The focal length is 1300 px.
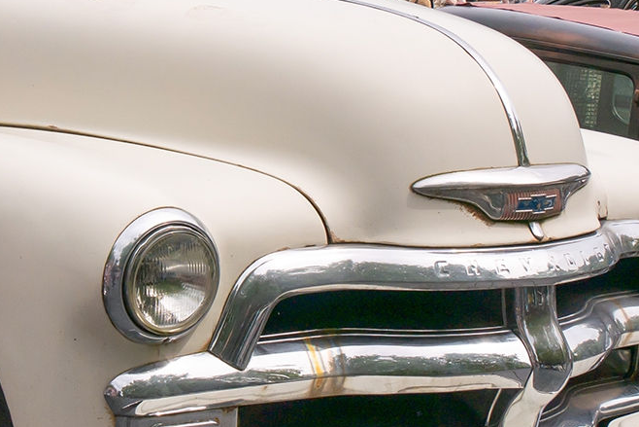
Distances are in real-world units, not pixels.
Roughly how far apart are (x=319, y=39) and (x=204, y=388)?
36.3 inches

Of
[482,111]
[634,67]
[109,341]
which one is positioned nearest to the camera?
[109,341]

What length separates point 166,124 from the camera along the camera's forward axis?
9.76 ft

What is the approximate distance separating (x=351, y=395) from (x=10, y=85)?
1183 millimetres

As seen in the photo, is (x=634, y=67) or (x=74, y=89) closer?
(x=74, y=89)

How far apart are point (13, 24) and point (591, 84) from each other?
325 cm

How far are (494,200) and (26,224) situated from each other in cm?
101

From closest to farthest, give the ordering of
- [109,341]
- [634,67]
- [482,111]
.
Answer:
[109,341]
[482,111]
[634,67]

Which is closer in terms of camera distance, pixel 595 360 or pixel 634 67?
pixel 595 360

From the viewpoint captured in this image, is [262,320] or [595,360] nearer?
[262,320]

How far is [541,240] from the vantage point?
293 centimetres

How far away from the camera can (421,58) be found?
298 cm

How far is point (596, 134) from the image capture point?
410 centimetres

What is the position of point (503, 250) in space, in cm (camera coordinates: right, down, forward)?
(39, 8, 284)

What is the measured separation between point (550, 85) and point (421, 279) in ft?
2.52

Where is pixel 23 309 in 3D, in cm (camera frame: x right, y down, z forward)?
(-58, 19, 251)

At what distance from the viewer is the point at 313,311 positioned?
9.08 feet

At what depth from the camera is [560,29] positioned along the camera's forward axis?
5.97 meters

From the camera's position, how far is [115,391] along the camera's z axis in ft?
7.88

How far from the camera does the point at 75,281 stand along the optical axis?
95.4 inches

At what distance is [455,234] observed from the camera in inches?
111

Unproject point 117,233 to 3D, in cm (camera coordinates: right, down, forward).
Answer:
(-38, 4, 242)

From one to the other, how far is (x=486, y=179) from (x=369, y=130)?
272mm
